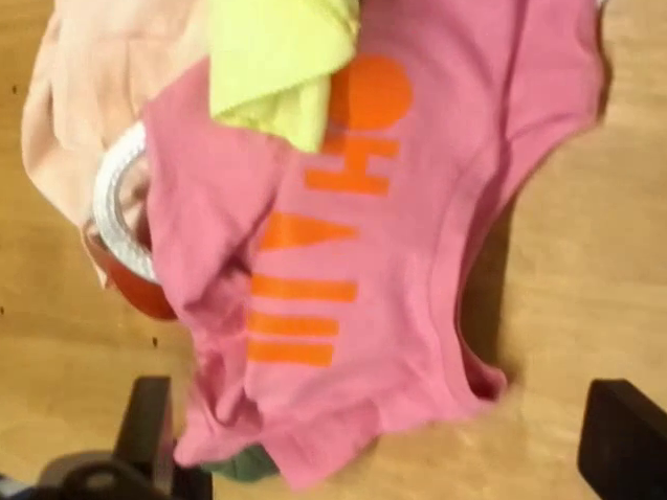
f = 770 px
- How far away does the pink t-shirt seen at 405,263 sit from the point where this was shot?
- 0.344 m.
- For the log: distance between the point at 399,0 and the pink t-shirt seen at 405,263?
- 0.110 m.
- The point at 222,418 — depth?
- 0.366 m.
